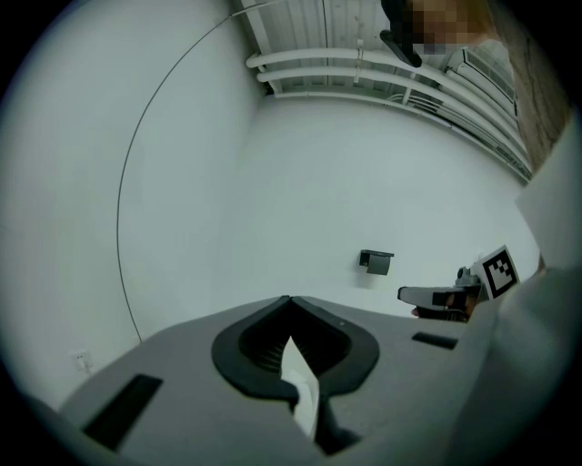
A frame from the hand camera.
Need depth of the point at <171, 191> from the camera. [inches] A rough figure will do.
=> 23 in or so.
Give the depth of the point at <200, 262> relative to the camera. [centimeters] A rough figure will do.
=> I'd estimate 86 cm.
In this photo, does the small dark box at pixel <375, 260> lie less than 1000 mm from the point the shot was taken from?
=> yes
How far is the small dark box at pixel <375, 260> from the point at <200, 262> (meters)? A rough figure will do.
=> That's roughly 1.14 m.
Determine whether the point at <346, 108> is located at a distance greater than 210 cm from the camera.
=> no
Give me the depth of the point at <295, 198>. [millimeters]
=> Looks like 975 mm.
